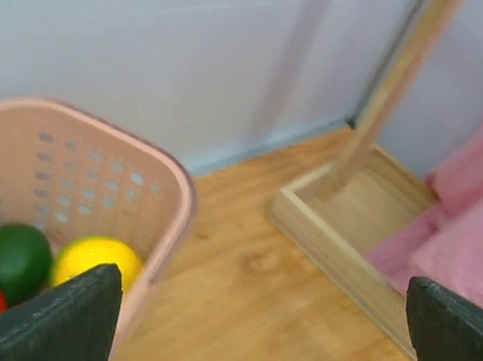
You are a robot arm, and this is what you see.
- If the picture stays fixed, which way must the frame move to put the basket at (x=44, y=166) in the centre, right or left?
- Left.
- Does the part of the basket at (x=44, y=166) lie within pixel columns 0 to width / 2?
- Yes.
- To set a cup down right next to the dark green fruit at (x=13, y=257), which side of the image should it go on, right or left?
- Left.
